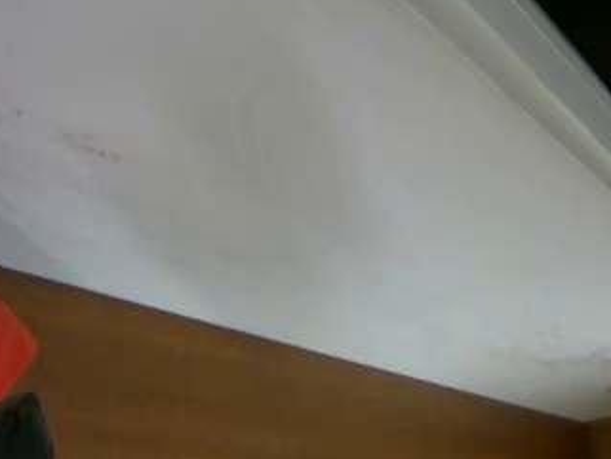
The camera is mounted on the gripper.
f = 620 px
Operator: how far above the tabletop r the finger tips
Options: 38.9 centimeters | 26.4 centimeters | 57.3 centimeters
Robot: 38.9 centimeters
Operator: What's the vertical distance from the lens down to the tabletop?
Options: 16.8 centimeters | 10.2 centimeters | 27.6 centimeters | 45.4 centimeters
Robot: 45.4 centimeters
